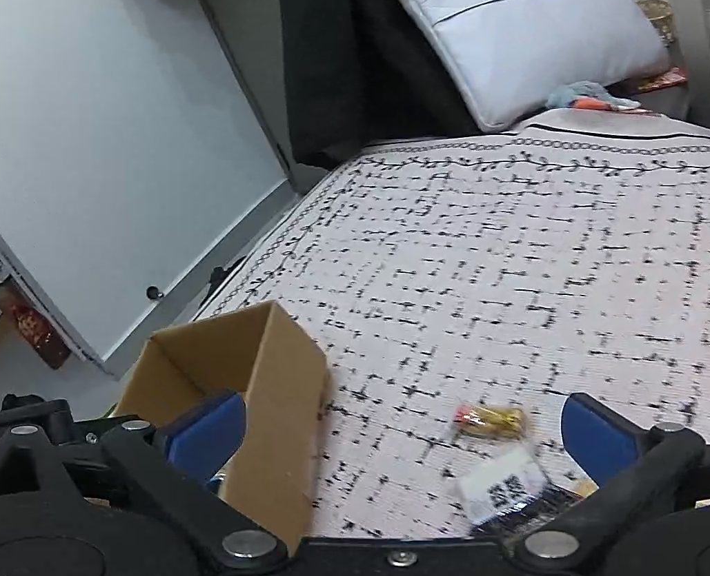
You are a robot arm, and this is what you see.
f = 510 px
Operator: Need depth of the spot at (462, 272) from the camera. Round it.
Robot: about 47 centimeters
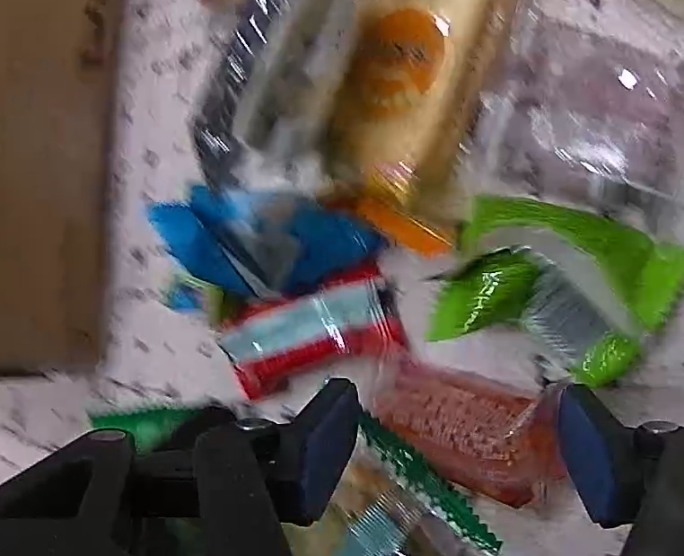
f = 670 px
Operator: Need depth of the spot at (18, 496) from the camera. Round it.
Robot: about 8 centimeters
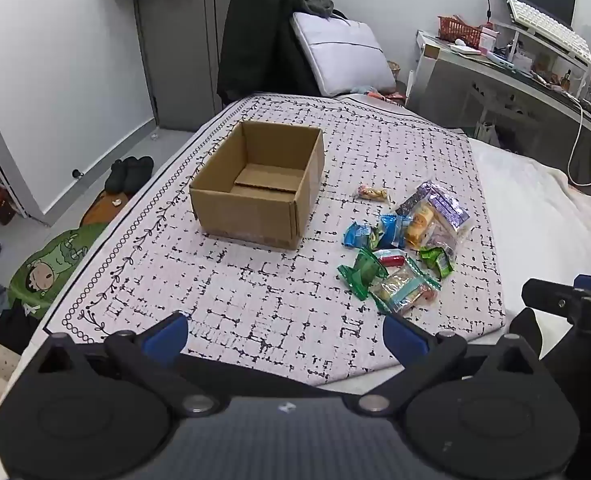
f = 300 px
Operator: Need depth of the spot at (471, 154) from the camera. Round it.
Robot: about 63 centimeters
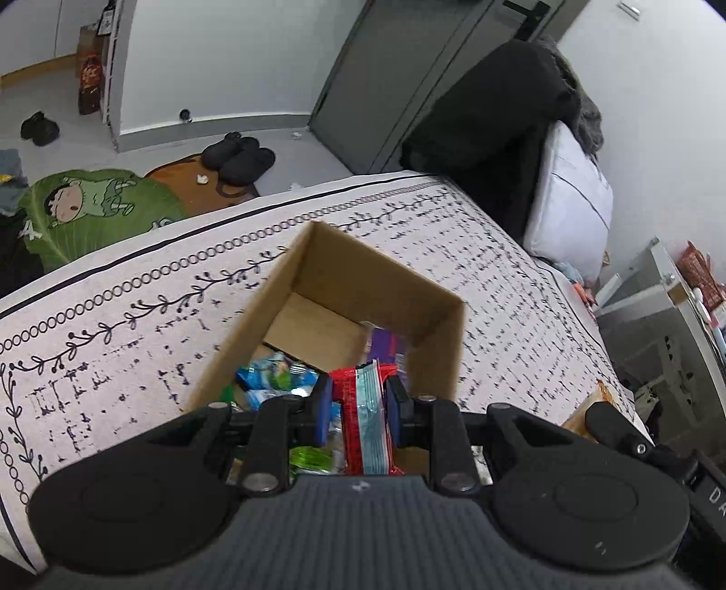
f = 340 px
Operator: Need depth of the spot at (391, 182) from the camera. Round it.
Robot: about 53 centimeters
